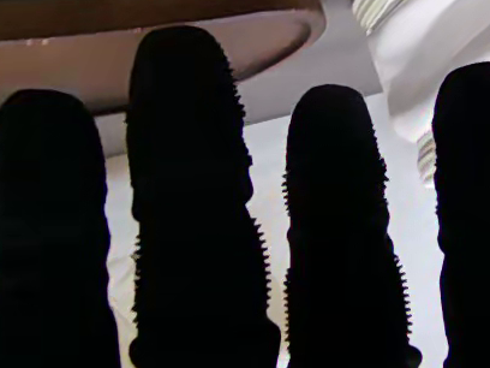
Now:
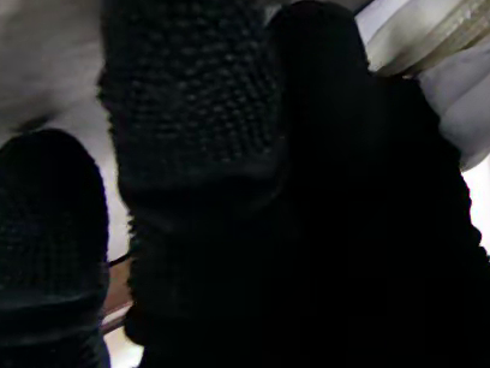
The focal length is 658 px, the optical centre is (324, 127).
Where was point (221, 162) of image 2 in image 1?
moved
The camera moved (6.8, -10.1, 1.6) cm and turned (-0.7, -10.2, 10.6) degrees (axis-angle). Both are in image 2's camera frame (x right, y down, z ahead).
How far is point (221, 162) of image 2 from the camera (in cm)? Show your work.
Match in image 1: it moved, so can't triangulate
Depth ~ 6.3 cm
